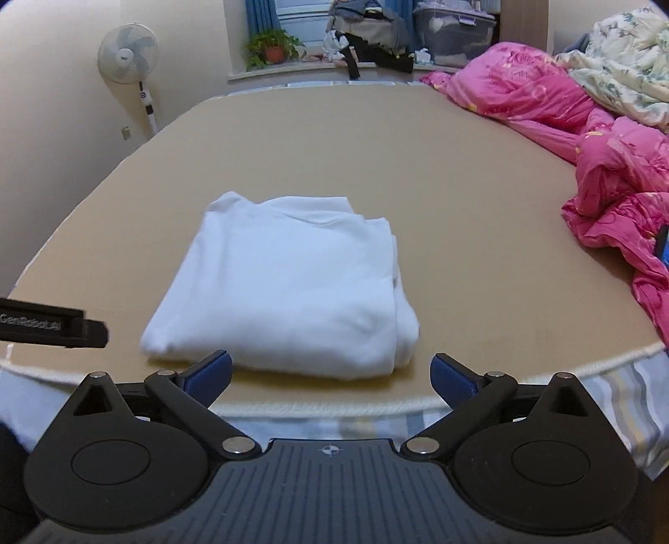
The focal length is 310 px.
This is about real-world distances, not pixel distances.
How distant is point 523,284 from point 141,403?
0.437 m

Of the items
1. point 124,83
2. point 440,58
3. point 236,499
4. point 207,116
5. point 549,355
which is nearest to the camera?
point 236,499

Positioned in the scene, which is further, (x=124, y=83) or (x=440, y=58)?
(x=440, y=58)

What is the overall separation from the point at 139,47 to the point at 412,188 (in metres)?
1.971

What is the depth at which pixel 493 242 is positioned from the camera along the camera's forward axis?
0.434m

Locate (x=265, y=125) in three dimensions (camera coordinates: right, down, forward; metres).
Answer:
(-0.202, -0.487, 0.875)

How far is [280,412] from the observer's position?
0.269m

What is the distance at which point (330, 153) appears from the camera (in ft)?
2.209

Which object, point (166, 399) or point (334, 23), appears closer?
point (166, 399)

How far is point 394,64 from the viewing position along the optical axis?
1694 mm

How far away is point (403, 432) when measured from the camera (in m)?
0.252

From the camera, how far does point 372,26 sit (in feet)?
5.479

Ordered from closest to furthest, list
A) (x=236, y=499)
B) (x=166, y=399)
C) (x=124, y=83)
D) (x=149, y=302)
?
(x=236, y=499) < (x=166, y=399) < (x=149, y=302) < (x=124, y=83)

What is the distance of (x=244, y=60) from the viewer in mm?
1848

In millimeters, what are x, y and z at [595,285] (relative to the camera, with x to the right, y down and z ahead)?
(416, 6, 356)

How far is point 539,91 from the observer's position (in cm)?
74.0

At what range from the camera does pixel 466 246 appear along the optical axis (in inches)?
16.93

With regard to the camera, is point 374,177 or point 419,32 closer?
point 374,177

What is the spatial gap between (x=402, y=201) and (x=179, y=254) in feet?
1.245

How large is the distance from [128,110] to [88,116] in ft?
1.307

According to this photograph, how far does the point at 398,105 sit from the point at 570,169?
2.142 ft

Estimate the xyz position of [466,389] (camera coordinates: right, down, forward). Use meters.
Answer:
(0.046, 0.036, 0.093)

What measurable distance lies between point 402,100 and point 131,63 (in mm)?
1676
